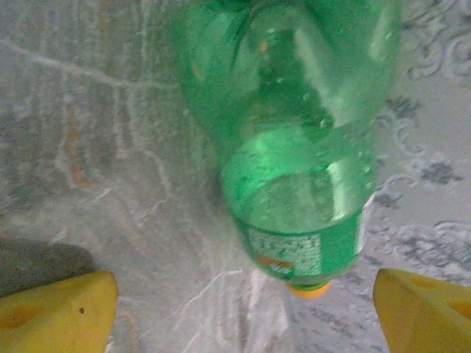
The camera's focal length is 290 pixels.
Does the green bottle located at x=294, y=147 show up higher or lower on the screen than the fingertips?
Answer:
higher
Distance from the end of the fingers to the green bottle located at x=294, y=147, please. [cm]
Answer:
4.7 cm
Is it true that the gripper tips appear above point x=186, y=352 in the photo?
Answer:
yes
